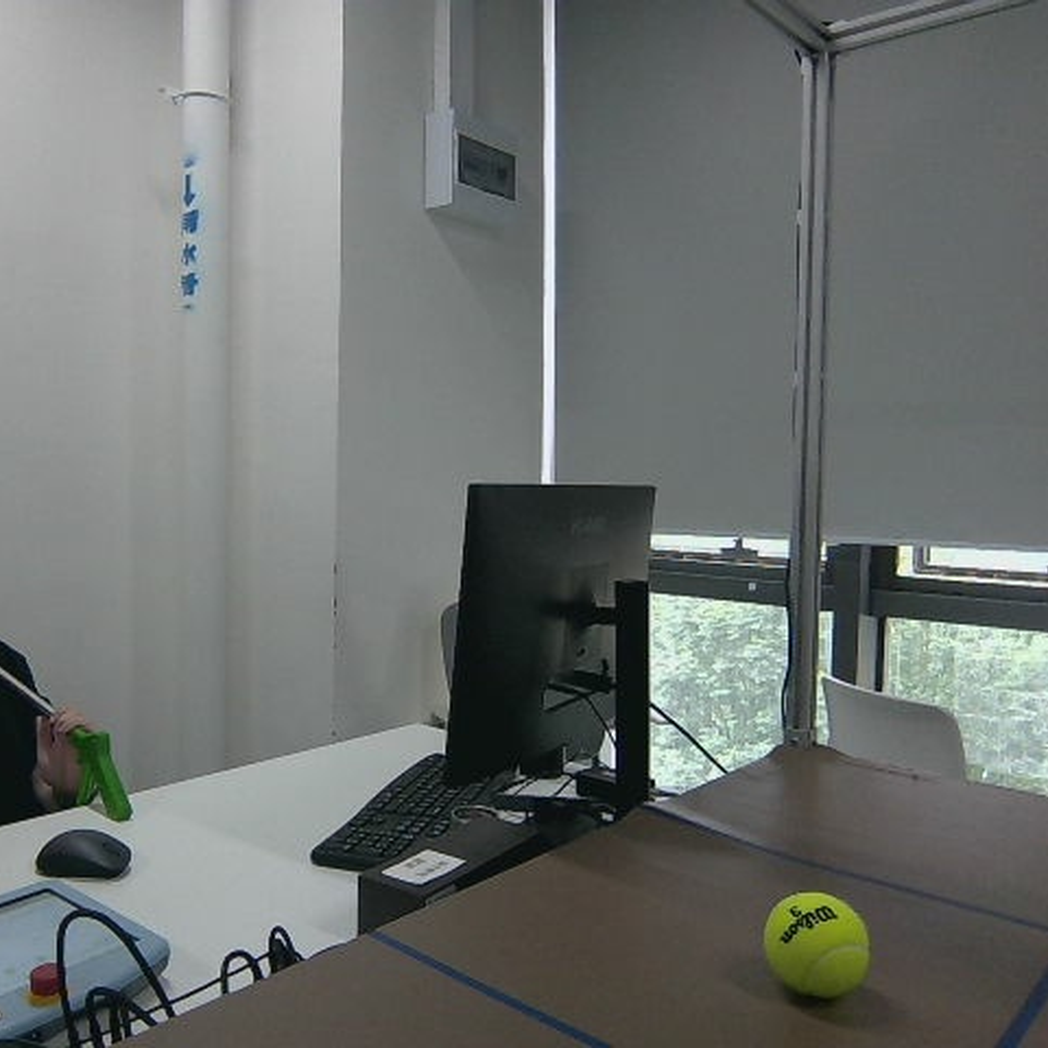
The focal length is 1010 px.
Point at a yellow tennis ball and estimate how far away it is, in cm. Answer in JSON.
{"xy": [815, 933], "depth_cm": 68.5}
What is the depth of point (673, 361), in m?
2.838
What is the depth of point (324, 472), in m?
2.460
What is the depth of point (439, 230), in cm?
268.1
